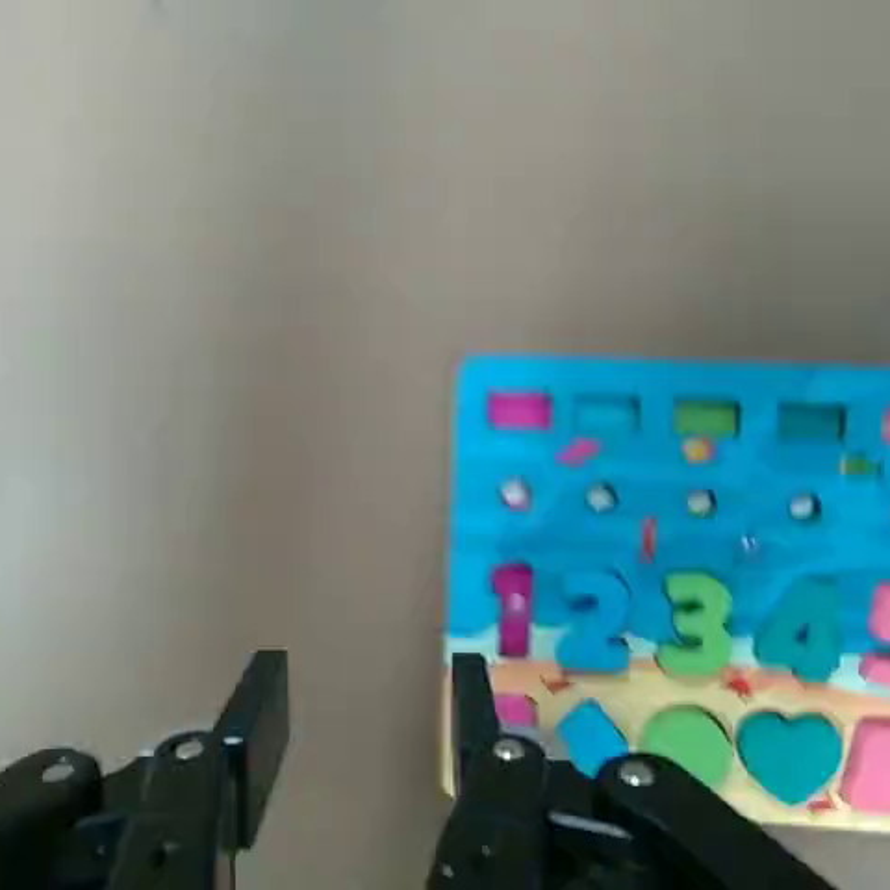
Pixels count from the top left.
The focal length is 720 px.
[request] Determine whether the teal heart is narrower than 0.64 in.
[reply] nope
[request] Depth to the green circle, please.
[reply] 11.0 in
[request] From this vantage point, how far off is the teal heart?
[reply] 10.8 in
